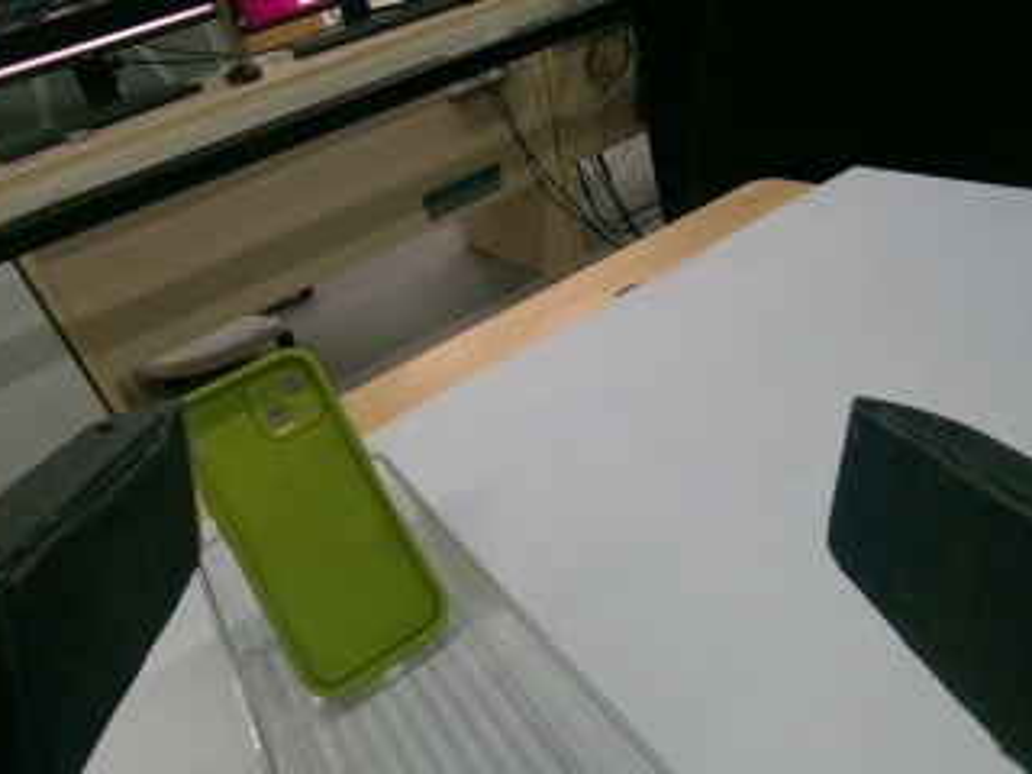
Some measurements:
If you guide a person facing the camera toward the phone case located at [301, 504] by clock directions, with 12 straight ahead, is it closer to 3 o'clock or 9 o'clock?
3 o'clock
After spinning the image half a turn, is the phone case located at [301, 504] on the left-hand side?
no
